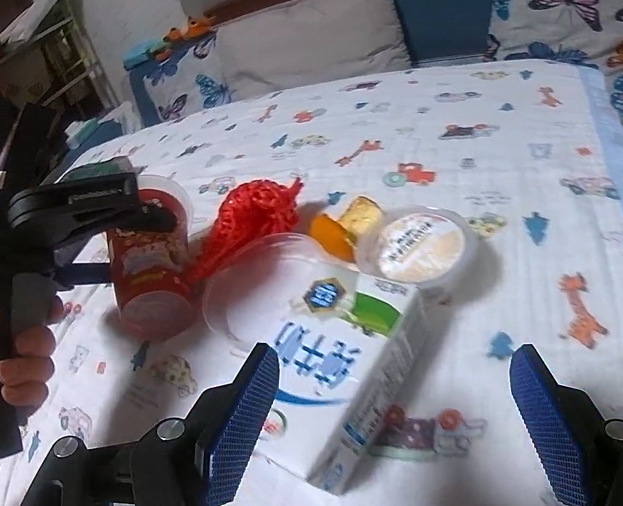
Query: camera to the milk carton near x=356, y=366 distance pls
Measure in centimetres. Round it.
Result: The camera is 17 cm from the milk carton near x=356, y=366.
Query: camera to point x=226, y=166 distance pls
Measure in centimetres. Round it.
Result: The camera is 46 cm from point x=226, y=166.
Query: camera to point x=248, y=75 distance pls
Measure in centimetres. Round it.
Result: The camera is 118 cm from point x=248, y=75.
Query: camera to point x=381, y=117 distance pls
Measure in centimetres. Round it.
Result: The camera is 42 cm from point x=381, y=117.
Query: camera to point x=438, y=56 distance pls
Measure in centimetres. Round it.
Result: The camera is 107 cm from point x=438, y=56.
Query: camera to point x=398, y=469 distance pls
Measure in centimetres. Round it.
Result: The camera is 17 cm from point x=398, y=469.
